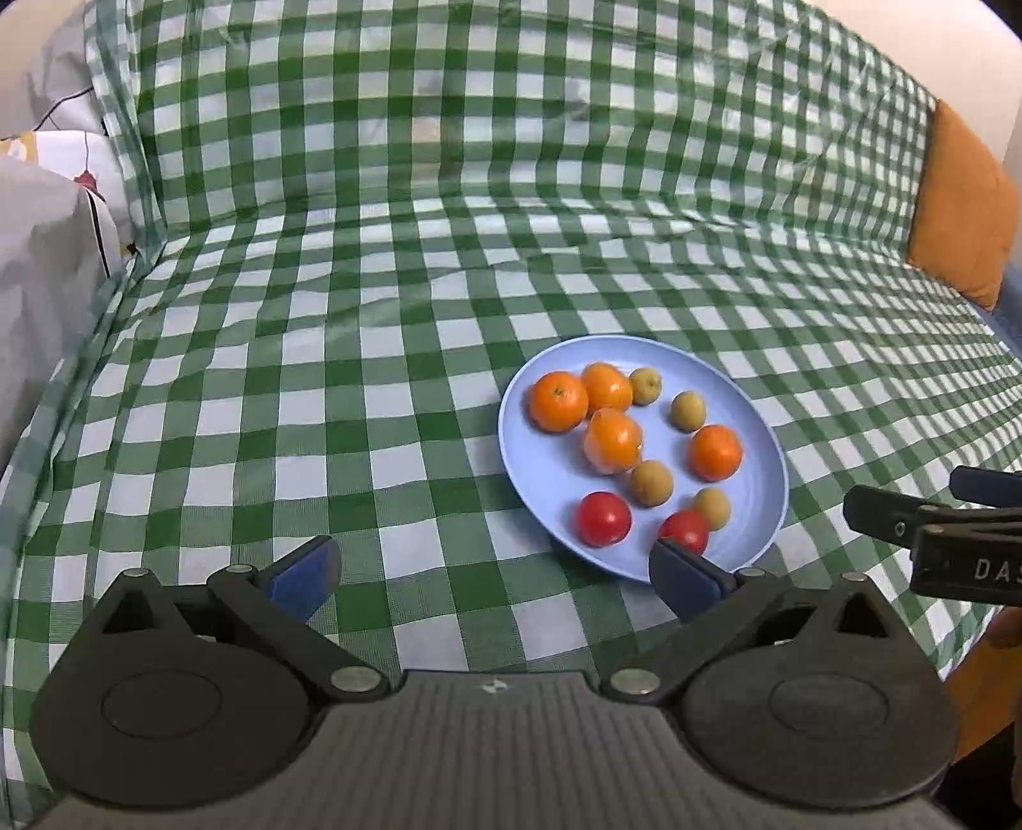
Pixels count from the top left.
I'd like to know the width of the wrapped orange.
A. 3.6 centimetres B. 6.8 centimetres C. 1.9 centimetres D. 1.0 centimetres
-> A
How far away does the wrapped orange sit from the point where this was shot?
A. 27.0 centimetres B. 37.9 centimetres
-> A
Tell me how far into the scene the tomatoes sits, measured from the camera.
A. 43.4 centimetres B. 24.8 centimetres
-> B
